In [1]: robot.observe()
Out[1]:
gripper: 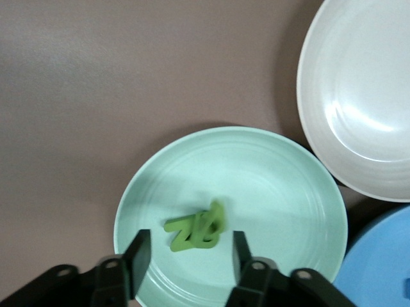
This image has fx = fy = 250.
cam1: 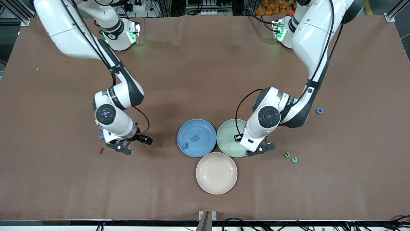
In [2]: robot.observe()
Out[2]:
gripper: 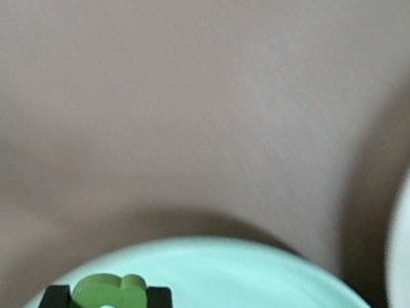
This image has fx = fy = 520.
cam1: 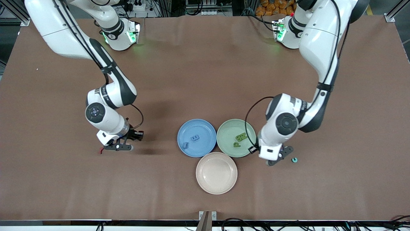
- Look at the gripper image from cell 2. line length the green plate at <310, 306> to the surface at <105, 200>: 10 cm.
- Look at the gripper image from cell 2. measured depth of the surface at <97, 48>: 21 cm.
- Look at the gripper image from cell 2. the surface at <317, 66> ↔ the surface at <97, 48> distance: 10 cm.
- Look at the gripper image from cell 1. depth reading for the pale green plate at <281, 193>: 22 cm.
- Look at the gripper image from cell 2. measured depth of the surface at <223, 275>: 23 cm.
